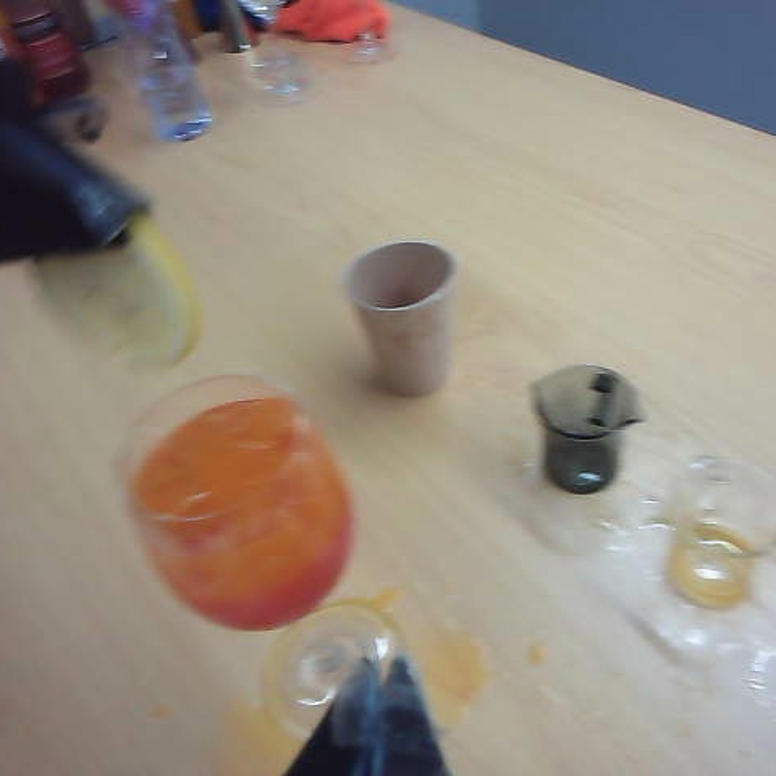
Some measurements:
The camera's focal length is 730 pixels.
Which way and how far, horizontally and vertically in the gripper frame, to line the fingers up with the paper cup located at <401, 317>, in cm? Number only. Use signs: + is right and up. -3.2, -12.6
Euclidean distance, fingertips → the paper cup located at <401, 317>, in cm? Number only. 38.1
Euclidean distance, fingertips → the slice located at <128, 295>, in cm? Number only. 18.8
